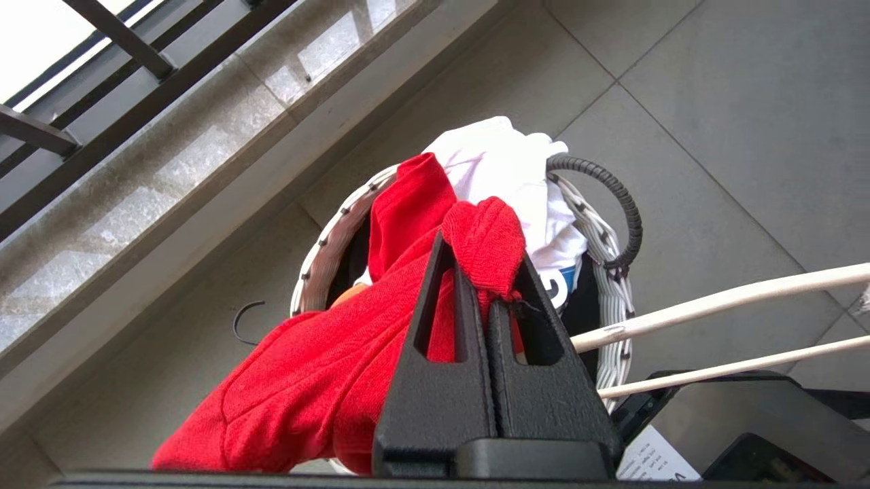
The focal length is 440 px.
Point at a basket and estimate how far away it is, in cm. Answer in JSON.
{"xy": [612, 262], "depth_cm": 45.1}
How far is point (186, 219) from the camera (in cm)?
56.3
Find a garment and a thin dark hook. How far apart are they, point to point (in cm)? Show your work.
Garment: pixel (491, 157), depth ≈ 44.6 cm
Thin dark hook: pixel (258, 303), depth ≈ 77.7 cm
Gap in the image plane ≈ 41.1 cm
Depth gap = 77.7 - 44.6 = 33.1 cm
Straight-line distance = √(gap in the image plane² + depth gap²) = √(41.1² + 33.1²) = 52.8 cm
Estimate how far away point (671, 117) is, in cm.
84.4
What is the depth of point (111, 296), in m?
0.591
